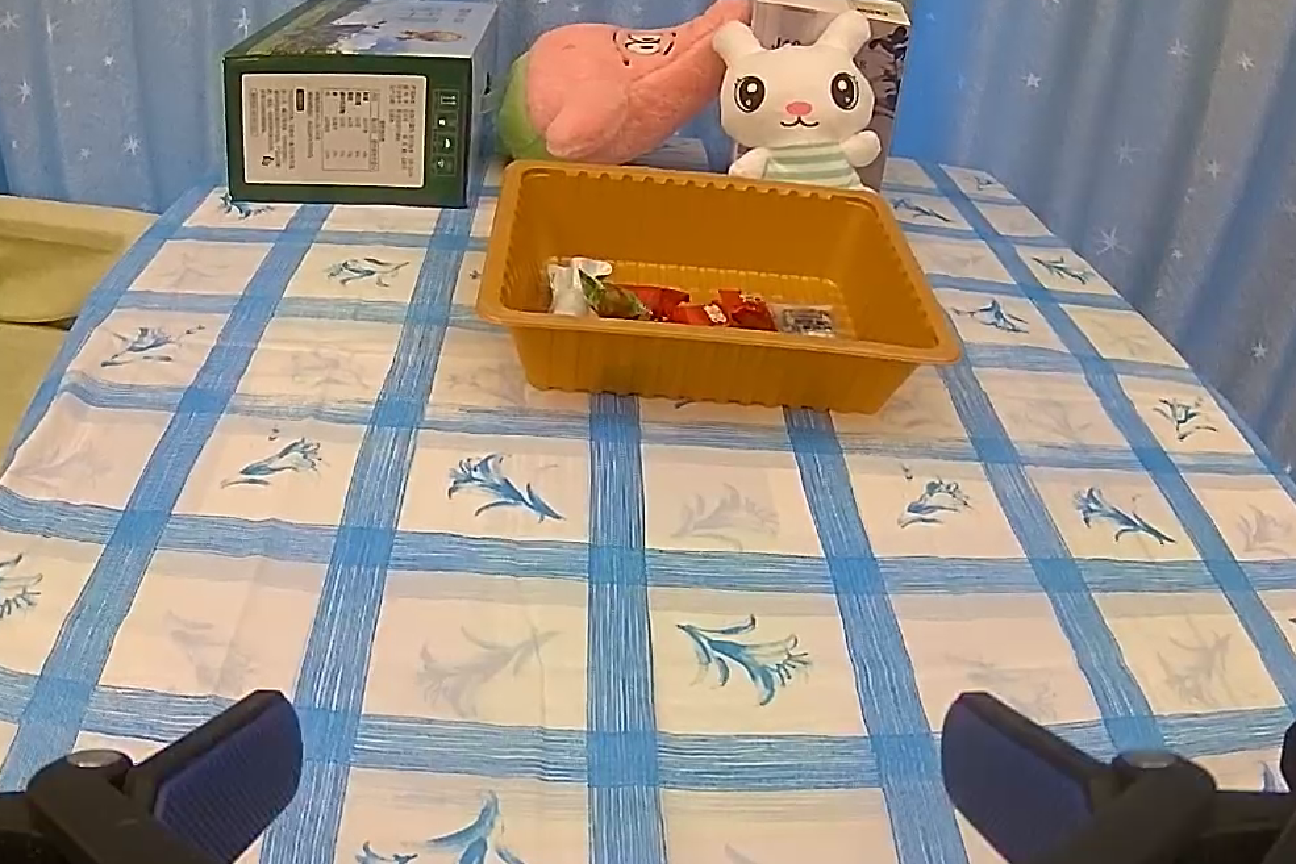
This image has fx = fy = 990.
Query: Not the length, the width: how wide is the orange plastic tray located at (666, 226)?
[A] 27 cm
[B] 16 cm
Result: [A]
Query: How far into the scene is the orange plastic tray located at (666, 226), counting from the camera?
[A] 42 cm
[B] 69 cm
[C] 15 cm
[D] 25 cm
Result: [B]
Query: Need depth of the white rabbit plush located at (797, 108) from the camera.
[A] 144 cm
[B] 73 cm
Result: [B]
